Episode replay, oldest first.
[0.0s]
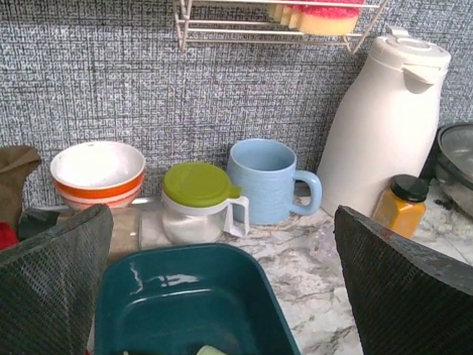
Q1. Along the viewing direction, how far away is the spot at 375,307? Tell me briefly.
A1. About 0.111 meters.

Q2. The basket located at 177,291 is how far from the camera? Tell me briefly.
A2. The camera is 0.434 meters from the basket located at 177,291.

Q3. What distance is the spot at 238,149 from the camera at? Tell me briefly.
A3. About 0.550 meters from the camera.

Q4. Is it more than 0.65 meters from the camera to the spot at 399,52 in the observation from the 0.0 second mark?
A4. nope

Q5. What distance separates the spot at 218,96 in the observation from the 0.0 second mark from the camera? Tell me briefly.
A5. The depth is 0.563 meters.

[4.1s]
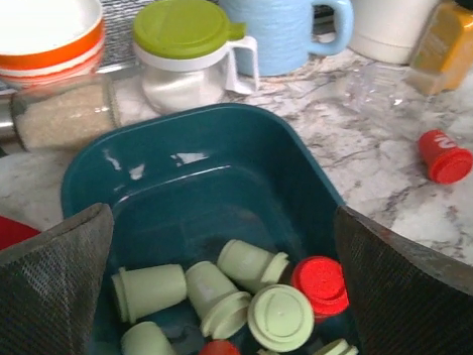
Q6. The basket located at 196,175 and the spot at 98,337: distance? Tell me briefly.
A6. I'd say 0.154 meters.

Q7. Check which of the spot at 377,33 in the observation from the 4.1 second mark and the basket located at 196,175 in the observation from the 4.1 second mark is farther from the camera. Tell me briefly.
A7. The spot at 377,33 in the observation from the 4.1 second mark, it's more distant.

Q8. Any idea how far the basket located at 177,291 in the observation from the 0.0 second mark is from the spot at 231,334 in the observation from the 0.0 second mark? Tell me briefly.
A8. Roughly 0.075 meters.

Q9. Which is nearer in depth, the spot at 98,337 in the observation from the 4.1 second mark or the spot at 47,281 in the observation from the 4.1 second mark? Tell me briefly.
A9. Going with the spot at 47,281 in the observation from the 4.1 second mark.

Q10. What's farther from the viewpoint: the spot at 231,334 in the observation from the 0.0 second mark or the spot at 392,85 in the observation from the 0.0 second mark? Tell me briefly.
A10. It would be the spot at 392,85 in the observation from the 0.0 second mark.

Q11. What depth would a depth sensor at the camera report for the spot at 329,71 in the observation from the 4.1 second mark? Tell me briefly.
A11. It's about 0.428 meters away.

